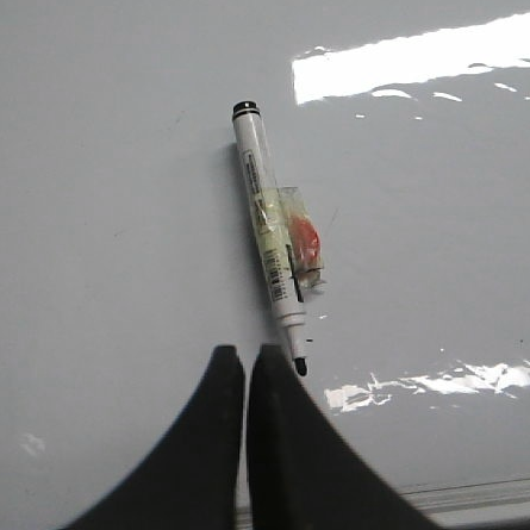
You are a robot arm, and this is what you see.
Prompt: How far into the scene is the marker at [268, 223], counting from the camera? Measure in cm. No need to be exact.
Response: 27 centimetres

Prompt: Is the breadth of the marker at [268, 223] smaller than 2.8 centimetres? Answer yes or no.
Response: yes

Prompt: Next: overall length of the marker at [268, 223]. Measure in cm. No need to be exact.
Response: 13 centimetres

